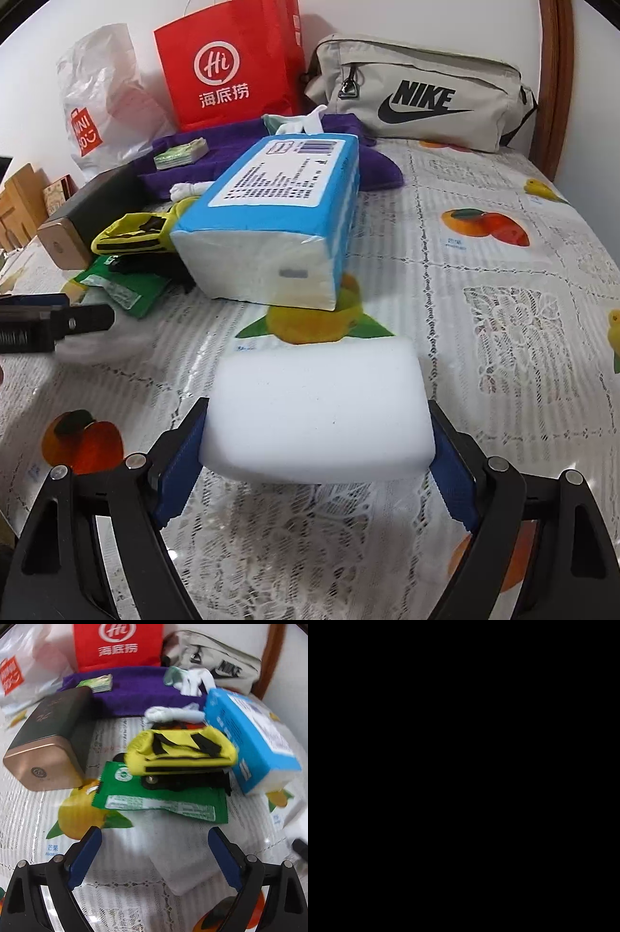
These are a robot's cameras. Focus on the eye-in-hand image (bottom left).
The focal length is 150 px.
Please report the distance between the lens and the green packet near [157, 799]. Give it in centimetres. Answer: 12.4 cm
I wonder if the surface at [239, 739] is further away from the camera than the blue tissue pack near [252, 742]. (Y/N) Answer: Y
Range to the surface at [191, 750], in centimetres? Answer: 13.6 cm
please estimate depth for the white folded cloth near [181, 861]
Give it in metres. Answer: 0.105 m
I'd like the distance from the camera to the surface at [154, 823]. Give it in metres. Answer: 0.122 m
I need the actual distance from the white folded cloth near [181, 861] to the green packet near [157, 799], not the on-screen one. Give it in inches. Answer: 2.2 in
